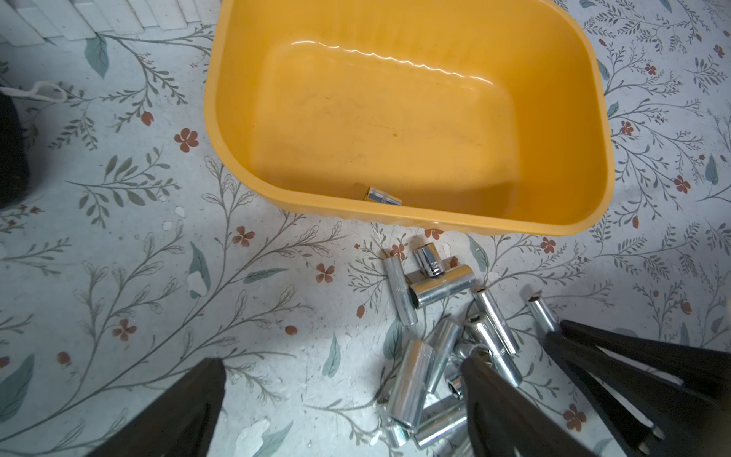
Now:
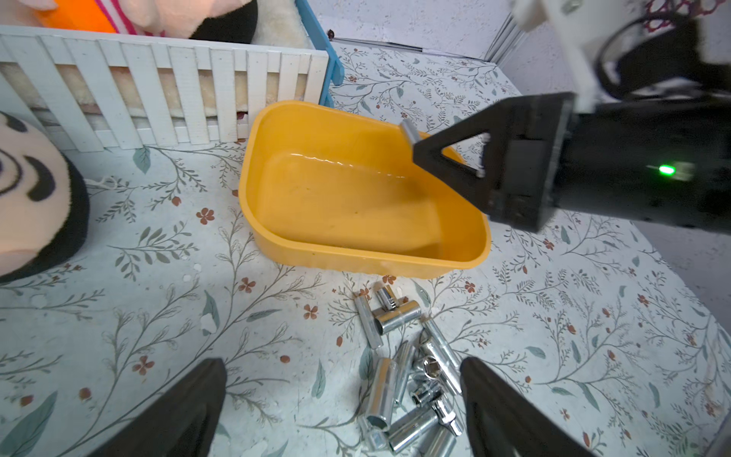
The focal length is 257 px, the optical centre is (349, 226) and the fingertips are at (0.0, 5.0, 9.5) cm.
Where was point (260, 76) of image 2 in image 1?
out of view
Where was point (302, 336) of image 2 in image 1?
[312, 304]
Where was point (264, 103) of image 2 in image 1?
out of view
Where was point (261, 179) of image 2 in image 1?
[258, 86]
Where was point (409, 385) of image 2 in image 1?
[447, 369]
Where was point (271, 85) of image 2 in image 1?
out of view
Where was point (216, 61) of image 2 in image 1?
out of view
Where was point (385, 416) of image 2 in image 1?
[412, 417]
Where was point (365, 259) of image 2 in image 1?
[399, 217]
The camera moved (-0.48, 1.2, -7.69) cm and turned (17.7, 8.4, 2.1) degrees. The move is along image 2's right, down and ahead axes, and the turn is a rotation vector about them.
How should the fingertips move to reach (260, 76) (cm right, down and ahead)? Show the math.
Match in image 1: out of view, so can't triangulate
Depth ≈ 25.2 cm
Right of the camera ≈ -8.8 cm
Down from the camera ≈ -13.8 cm
Offset = (right, down, depth) - fingertips = (-8.8, -13.8, 25.2) - (0.0, 5.0, 9.5) = (-8.8, -18.8, 15.7) cm
Is that point where the fingertips would close? no
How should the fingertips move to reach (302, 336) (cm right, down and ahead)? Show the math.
Match in image 1: (312, 304)
Lens distortion: small
Corrected for the turn = (312, 304) rotated by (-17.7, -8.4, -2.1) degrees = (268, 411)
Shift in y = 411 - 336 = 75 px
Pixels from centre = 411 - 226 = 185 px
Depth = (focal length * move down - pixels from centre * move ahead) / shift = (257 * 1.2 - 185 * (-7.69)) / 75 = (308.4 - (-1422.65)) / 75 = 1731.05 / 75 = 23.1 cm
Right of the camera ≈ -4.3 cm
Down from the camera ≈ 9.3 cm
Offset = (right, down, depth) - fingertips = (-4.3, 9.3, 23.1) - (0.0, 5.0, 9.5) = (-4.3, 4.3, 13.6) cm
Is that point where the fingertips would close? no
